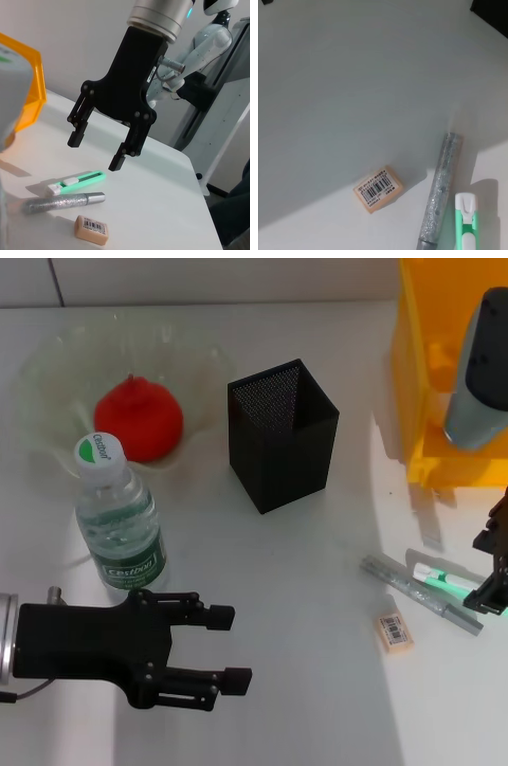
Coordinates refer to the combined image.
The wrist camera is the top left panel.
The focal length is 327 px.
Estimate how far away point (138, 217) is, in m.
0.41
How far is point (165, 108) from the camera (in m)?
2.29
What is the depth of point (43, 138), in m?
0.50
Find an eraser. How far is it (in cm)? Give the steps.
Location: (92, 229)
Edges: (74, 225), (108, 236)
Apparent size = √((108 - 74)² + (236 - 225)²) = 36 px
True size ≈ 3.5 cm
Depth = focal length · true size / apparent size = 327 · 3.5 / 36 = 31.8 cm
